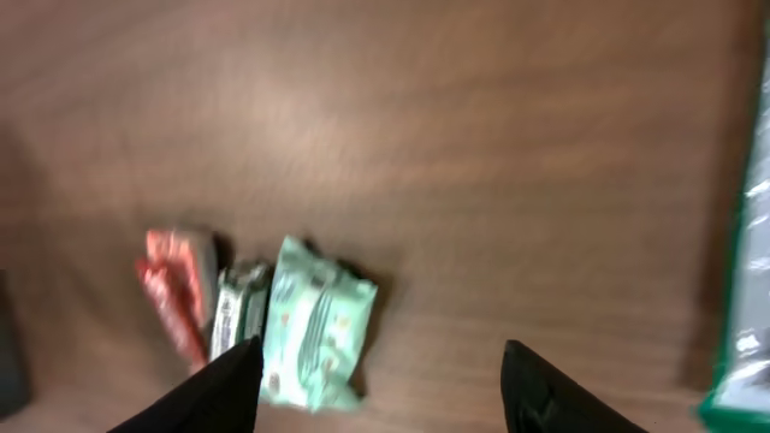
> To get the package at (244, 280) centred in the shot as soon as possible, should the camera turn left or right?
Options: left | right
left
> If you stood where the camera is, facing the same way, which way, left or right, would you turn your head to look straight at the package?
Options: left | right
left
